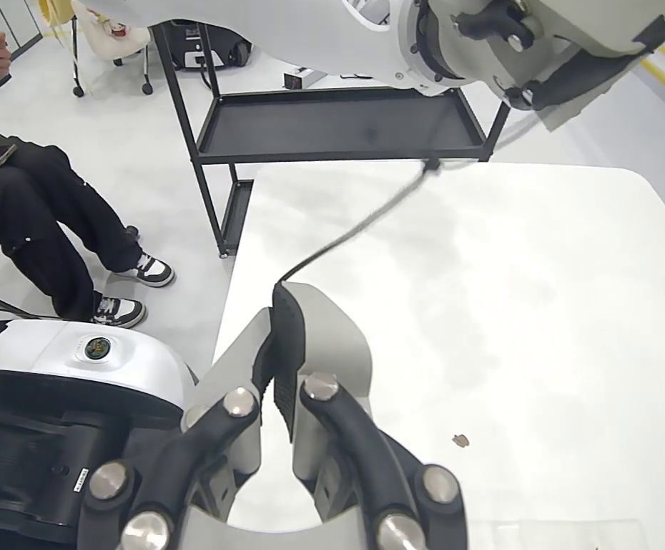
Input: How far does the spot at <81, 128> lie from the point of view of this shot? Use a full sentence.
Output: The depth at the spot at <81, 128> is 1518 millimetres.
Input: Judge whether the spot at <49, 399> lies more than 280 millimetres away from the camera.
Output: yes
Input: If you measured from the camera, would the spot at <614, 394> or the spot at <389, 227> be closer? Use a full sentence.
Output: Checking the spot at <614, 394> against the spot at <389, 227>, the one with less depth is the spot at <614, 394>.
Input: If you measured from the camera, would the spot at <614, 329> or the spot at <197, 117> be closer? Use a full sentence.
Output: Between the spot at <614, 329> and the spot at <197, 117>, the one more in the foreground is the spot at <614, 329>.
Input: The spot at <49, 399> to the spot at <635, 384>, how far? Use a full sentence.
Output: The straight-line distance between the spot at <49, 399> and the spot at <635, 384> is 843 millimetres.
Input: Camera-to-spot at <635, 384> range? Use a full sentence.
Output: The camera is separated from the spot at <635, 384> by 355 millimetres.
